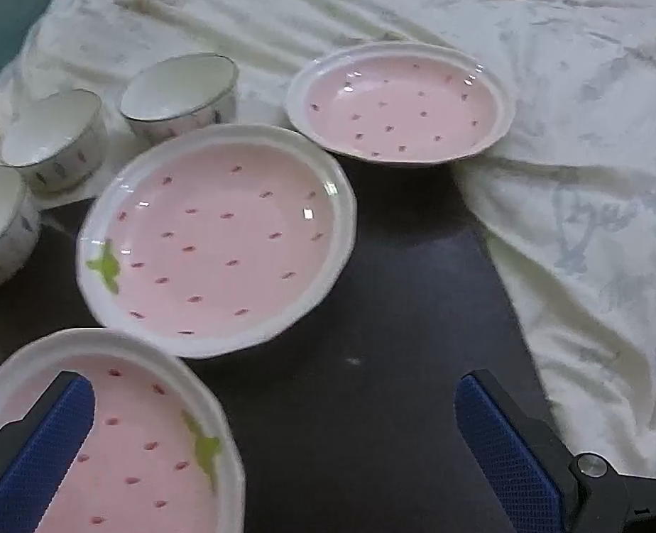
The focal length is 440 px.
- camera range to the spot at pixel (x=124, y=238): 30 cm
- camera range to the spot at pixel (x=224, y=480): 19 cm
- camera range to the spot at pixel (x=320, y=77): 39 cm
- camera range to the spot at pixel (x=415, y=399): 24 cm
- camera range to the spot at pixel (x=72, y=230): 33 cm
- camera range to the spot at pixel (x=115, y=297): 27 cm
